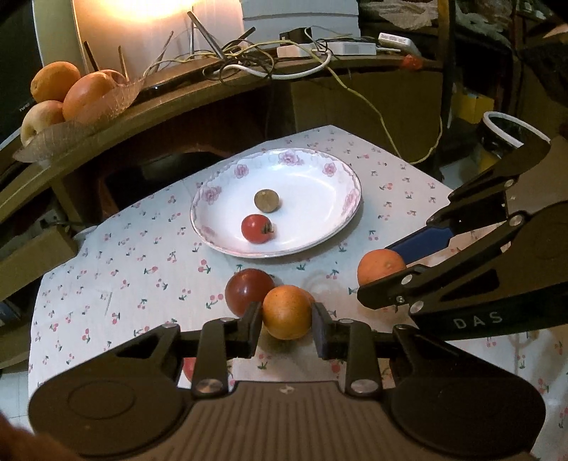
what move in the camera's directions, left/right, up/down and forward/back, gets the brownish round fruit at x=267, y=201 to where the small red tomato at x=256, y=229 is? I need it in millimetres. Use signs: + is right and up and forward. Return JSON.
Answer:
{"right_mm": -8, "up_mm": -31, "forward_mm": -32}
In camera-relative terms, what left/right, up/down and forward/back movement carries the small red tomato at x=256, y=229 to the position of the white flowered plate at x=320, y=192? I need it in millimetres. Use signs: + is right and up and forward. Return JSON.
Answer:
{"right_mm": 67, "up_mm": 47, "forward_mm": 55}
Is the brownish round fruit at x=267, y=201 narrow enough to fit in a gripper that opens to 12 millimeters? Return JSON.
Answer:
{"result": false}
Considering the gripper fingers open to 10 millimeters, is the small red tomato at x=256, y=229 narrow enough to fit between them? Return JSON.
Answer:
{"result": false}
